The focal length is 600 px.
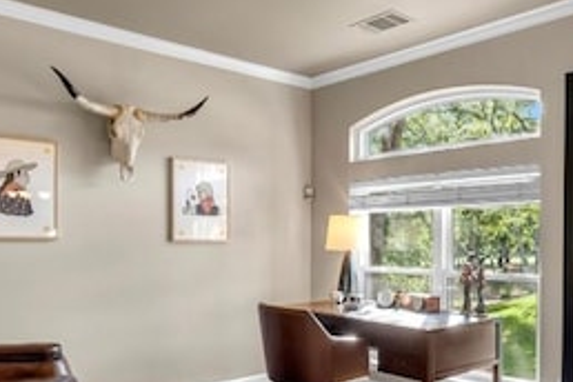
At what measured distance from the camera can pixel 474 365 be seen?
11.0 ft

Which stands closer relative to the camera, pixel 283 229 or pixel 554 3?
pixel 554 3

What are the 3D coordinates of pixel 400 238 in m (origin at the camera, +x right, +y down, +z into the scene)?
(0.95, 0.39, 4.68)

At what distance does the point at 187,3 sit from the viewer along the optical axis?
3.91 m

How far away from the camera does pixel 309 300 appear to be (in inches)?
204

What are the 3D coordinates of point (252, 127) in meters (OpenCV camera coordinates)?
(-0.23, -0.50, 5.07)

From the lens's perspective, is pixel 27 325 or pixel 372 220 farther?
pixel 372 220

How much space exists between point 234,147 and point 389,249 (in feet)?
4.91

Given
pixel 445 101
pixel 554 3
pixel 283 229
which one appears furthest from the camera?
pixel 283 229

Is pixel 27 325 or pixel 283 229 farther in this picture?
pixel 283 229

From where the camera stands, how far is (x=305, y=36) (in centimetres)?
435

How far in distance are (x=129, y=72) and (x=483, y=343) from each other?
305cm

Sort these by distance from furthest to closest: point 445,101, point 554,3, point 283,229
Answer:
point 283,229 → point 445,101 → point 554,3

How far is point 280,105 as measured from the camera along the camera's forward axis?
5.26 m

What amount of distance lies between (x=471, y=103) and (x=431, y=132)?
1.28 ft

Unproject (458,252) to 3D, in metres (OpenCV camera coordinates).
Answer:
(1.28, 0.45, 4.18)

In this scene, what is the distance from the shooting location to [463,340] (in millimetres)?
3303

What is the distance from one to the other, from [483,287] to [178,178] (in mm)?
2362

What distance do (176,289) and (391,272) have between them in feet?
5.46

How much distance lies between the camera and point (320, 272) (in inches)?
208

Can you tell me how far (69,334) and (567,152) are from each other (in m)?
3.39

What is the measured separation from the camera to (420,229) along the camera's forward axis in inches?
177

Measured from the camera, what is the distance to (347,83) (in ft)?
16.7
